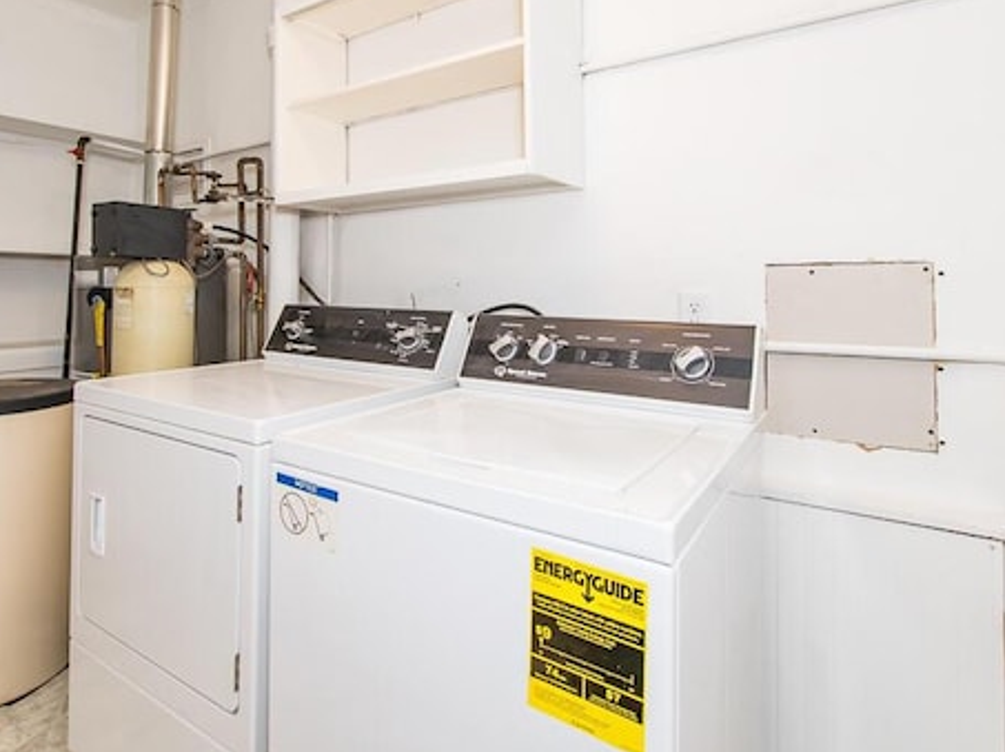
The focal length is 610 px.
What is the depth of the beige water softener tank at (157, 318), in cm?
208.0
